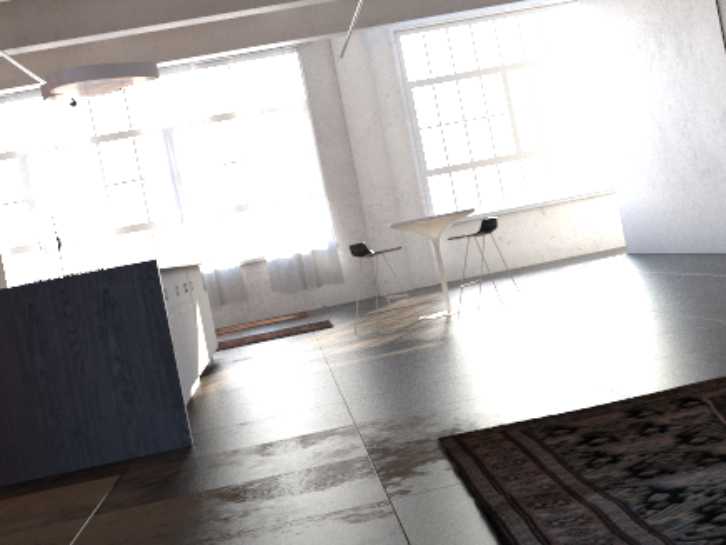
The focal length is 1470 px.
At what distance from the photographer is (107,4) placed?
15.6 m

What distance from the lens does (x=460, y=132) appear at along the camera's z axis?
21760mm

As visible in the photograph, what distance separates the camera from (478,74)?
2177 centimetres

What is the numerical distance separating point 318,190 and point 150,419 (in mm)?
13820

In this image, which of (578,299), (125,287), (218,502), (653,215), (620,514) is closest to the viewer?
(620,514)

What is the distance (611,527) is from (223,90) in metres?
18.1

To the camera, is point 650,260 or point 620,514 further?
point 650,260

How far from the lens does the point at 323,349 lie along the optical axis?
1272cm

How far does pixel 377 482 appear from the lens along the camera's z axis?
531 centimetres

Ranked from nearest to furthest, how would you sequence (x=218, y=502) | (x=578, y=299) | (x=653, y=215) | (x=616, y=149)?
1. (x=218, y=502)
2. (x=578, y=299)
3. (x=653, y=215)
4. (x=616, y=149)

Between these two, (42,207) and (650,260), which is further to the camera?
(42,207)

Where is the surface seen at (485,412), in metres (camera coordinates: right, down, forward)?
(0.55, 0.62, 6.56)

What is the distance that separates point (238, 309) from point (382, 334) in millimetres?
8415

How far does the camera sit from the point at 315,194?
21288mm

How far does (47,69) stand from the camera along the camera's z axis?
18.4 metres

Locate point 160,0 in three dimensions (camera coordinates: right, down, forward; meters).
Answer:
(-2.11, -2.85, 15.67)

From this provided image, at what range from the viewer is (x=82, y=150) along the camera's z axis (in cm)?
2115

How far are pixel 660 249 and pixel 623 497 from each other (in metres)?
13.8

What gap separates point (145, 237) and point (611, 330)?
516 inches

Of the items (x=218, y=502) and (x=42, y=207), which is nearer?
(x=218, y=502)

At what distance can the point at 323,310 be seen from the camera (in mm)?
20237

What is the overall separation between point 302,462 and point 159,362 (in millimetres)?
1646

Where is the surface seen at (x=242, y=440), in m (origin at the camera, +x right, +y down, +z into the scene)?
(-0.58, 0.82, 7.39)
